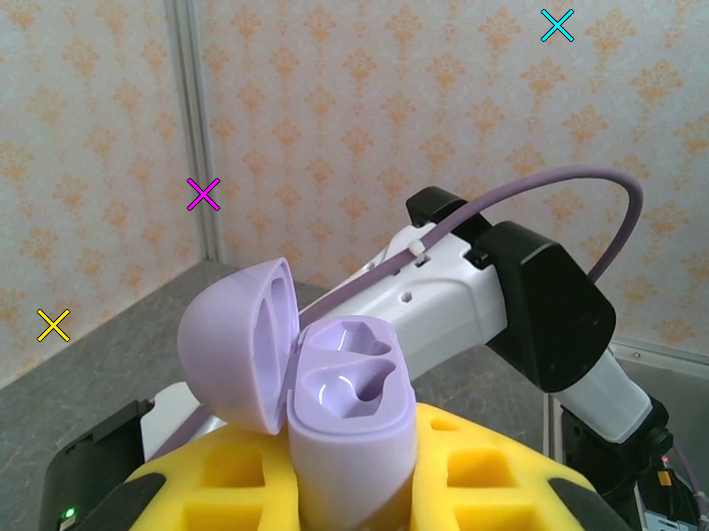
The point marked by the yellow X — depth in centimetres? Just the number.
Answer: 68.6
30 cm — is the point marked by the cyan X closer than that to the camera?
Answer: no
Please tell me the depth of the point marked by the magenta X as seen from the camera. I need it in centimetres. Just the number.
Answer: 91.7
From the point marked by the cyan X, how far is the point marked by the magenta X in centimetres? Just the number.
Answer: 70.0
